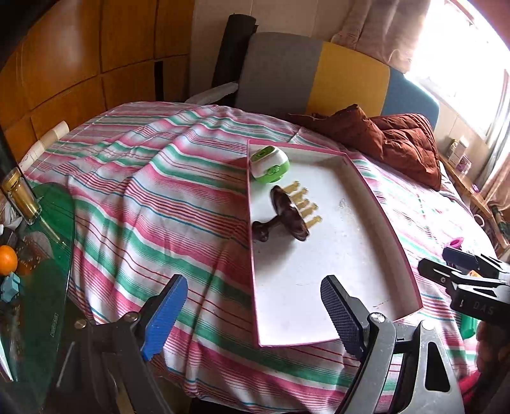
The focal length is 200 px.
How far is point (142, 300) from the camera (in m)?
0.15
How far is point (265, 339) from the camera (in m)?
0.14
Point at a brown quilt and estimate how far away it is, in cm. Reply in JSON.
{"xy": [402, 141], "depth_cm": 41.7}
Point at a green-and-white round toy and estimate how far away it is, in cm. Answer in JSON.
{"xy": [270, 164], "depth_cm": 23.6}
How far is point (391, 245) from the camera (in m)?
0.21
